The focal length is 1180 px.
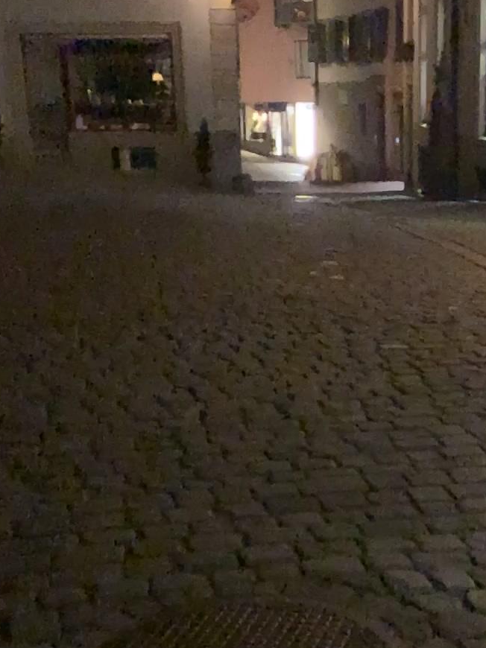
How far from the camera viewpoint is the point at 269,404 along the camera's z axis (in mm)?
4677

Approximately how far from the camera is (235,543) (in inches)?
128

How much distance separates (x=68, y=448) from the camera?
414cm

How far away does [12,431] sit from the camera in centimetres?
436

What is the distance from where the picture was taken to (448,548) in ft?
10.4

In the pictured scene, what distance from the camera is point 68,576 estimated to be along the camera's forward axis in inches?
121
